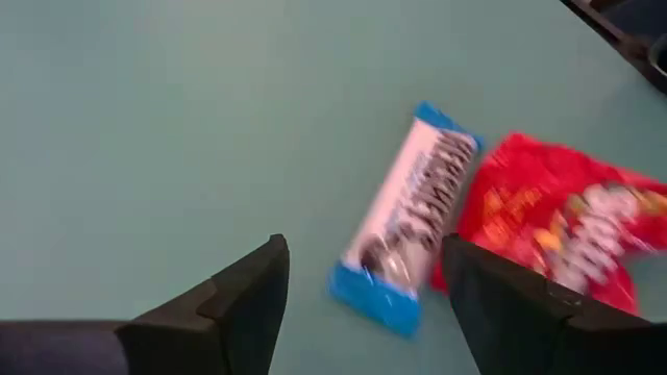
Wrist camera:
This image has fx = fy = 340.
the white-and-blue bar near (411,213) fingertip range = 1.0 inches
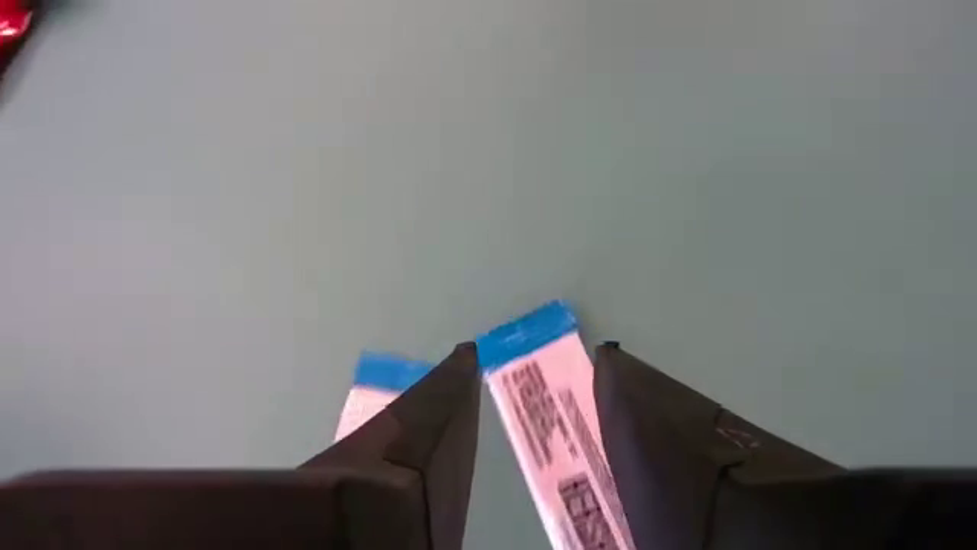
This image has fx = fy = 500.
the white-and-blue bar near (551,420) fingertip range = 1.2 inches
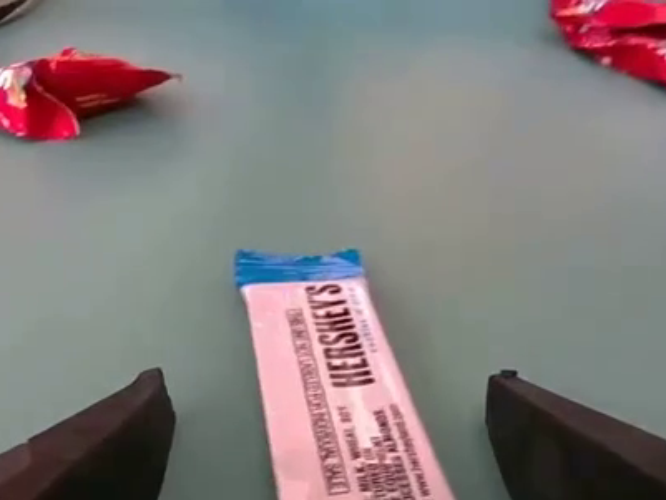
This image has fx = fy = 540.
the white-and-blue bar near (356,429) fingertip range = 0.4 inches
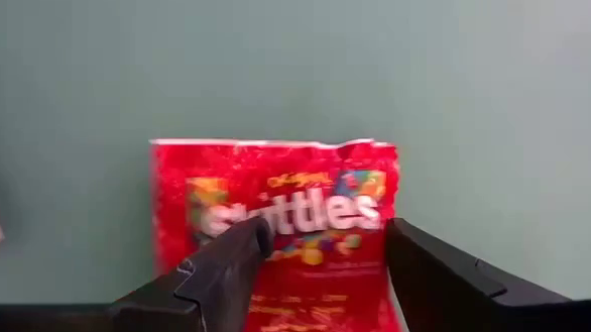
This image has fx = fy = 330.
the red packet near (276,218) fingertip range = 0.9 inches
